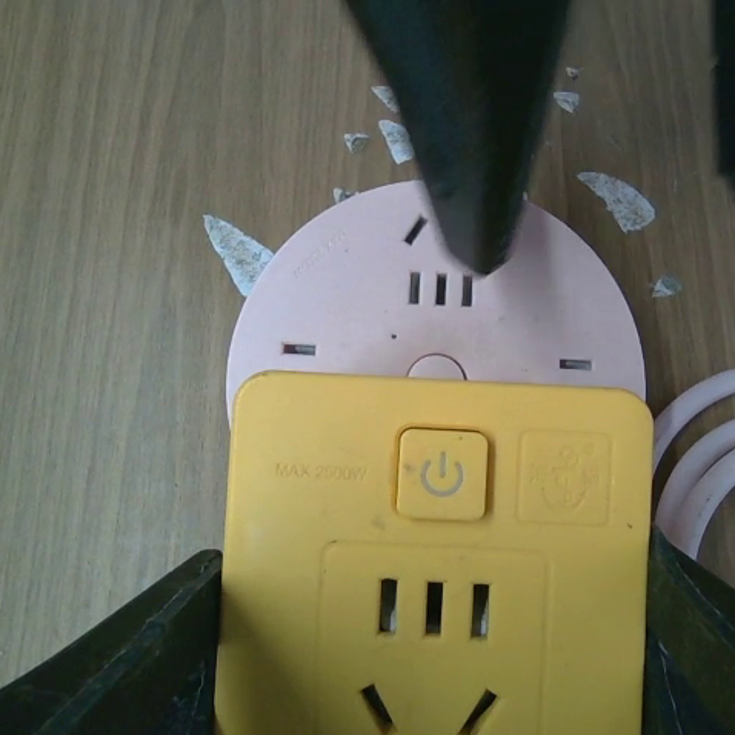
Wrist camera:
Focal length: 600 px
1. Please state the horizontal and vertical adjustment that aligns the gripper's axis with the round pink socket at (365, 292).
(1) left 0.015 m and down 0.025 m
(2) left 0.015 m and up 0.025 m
(2) left 0.015 m and up 0.025 m
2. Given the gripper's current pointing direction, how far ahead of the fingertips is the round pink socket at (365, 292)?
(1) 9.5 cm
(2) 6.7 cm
(2) 6.7 cm
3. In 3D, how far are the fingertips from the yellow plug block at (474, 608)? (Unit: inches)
0.6 in
